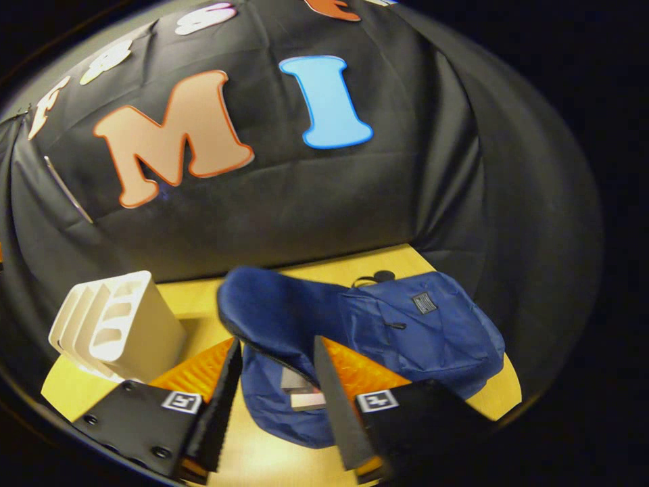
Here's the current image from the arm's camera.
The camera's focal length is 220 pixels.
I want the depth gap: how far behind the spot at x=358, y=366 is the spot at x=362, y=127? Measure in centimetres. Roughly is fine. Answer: about 38 centimeters
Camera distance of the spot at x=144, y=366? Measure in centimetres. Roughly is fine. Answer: about 23 centimeters
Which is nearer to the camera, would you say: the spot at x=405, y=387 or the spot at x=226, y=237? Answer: the spot at x=405, y=387
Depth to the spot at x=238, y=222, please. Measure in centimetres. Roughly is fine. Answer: about 53 centimeters
